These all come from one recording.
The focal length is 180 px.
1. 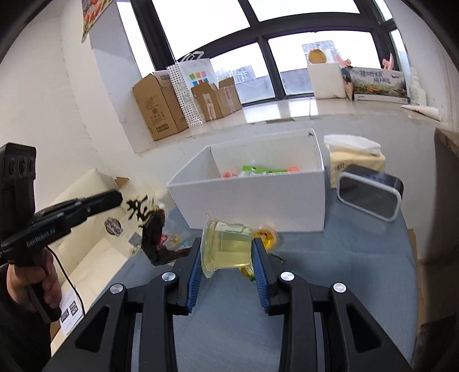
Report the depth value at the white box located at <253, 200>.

Somewhere near 28.2 centimetres.

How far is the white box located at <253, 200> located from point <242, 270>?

The distance is about 11.3 centimetres.

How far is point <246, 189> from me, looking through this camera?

I'd say 27.2 centimetres.

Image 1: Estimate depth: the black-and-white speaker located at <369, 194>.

Maybe 23.4 centimetres.

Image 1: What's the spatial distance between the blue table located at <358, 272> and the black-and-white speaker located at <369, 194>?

Best guess: 13.9 centimetres.

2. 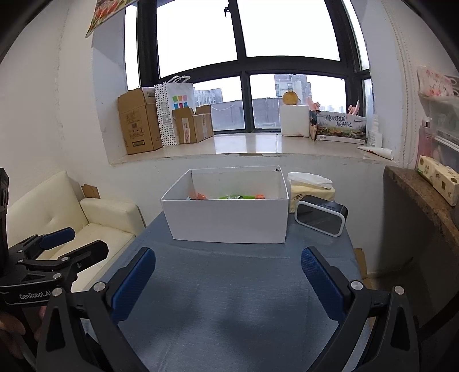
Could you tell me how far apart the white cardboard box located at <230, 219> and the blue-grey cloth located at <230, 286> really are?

Estimated: 14.3 centimetres.

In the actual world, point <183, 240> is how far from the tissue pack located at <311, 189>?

About 37.3 centimetres.

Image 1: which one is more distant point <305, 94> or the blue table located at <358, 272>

Point <305, 94> is farther.

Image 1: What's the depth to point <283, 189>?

I'd say 24.8 centimetres.

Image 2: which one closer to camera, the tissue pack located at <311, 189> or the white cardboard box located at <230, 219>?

The white cardboard box is closer to the camera.

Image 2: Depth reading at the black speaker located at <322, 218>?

Around 38.8 centimetres.

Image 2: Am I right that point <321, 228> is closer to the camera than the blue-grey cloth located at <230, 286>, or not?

no

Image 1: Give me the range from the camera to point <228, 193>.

Roughly 29.1 centimetres.

